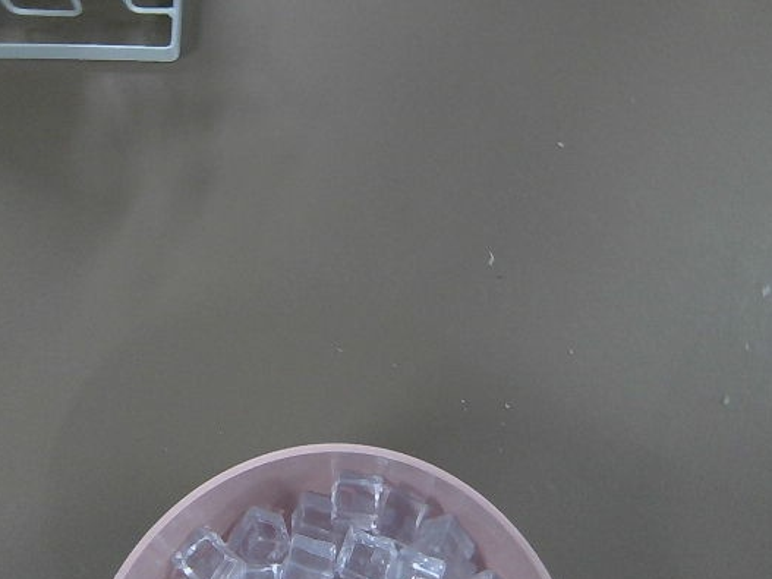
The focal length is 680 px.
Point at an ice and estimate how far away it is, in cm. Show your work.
Location: (258, 538)
Edges: (233, 528), (287, 546)
Apparent size = sqrt((287 - 233)**2 + (546 - 528)**2) = 57 px
True size ~ 2.8 cm
Depth = focal length * true size / apparent size = 680 * 2.8 / 57 = 33.4 cm
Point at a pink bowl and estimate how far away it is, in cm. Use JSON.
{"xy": [268, 480], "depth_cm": 31.4}
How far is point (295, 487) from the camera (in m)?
0.334
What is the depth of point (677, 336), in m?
0.397
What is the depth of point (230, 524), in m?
0.334
